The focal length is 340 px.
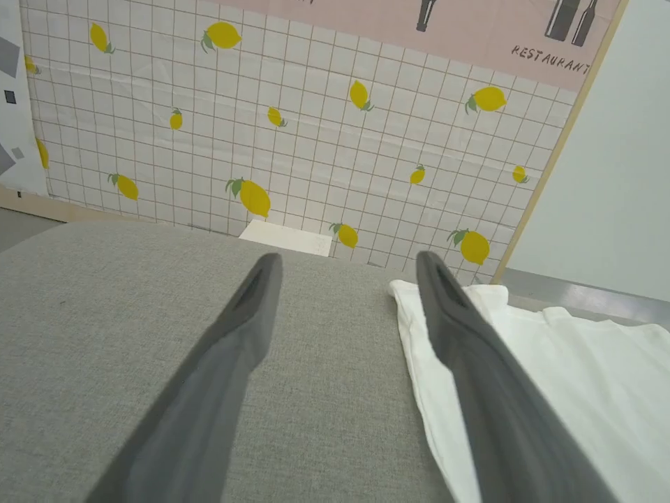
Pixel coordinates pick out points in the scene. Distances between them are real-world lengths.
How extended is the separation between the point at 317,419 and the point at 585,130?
1.073 meters

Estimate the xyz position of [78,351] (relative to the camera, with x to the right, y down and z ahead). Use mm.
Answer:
(-174, 67, 229)

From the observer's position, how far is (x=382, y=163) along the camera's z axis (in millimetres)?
831

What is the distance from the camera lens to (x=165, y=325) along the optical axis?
0.857ft

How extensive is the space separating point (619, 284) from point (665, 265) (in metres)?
0.149

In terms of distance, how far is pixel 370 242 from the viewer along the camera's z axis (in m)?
0.935

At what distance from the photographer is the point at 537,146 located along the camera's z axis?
785mm

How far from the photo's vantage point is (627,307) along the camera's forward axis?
3.833 ft

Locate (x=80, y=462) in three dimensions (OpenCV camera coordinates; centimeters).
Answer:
(-13.0, 10.8, 17.2)

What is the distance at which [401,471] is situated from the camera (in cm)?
19.8

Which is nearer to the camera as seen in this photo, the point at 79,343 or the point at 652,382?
the point at 79,343

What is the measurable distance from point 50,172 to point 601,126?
1.506 m

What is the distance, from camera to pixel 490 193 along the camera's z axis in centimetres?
84.5

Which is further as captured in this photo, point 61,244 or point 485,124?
point 485,124

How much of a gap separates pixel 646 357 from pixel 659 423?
0.346 feet

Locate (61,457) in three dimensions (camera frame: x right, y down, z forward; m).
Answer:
(-0.141, 0.106, 0.172)

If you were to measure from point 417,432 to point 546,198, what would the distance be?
3.349 ft

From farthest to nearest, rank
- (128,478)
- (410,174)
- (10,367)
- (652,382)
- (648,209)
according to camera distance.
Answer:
(648,209)
(410,174)
(652,382)
(10,367)
(128,478)

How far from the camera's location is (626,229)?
1.040 m

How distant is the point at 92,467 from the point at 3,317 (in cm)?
15.2

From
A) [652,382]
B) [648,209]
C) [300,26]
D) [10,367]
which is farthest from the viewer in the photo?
[648,209]

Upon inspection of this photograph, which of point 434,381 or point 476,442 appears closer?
point 476,442

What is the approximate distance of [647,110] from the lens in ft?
2.857
